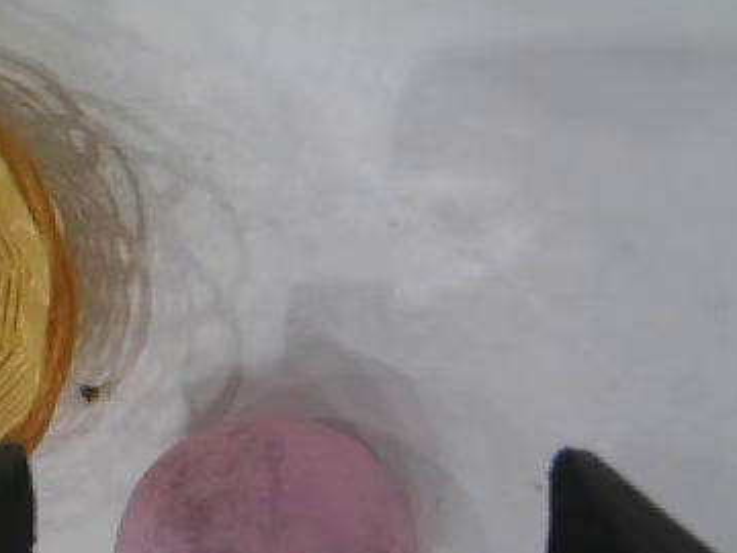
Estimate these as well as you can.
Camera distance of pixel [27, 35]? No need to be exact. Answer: 25 cm
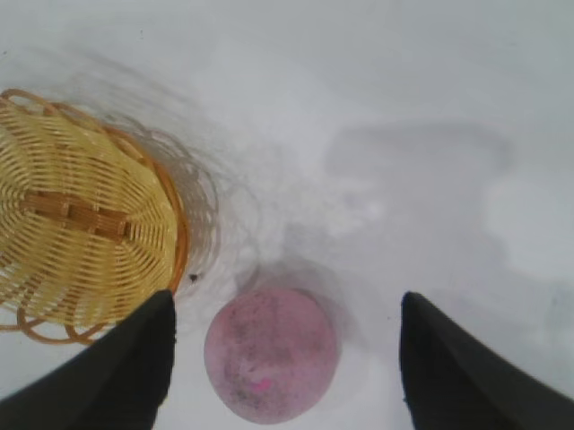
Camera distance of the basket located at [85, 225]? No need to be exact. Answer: 26 cm
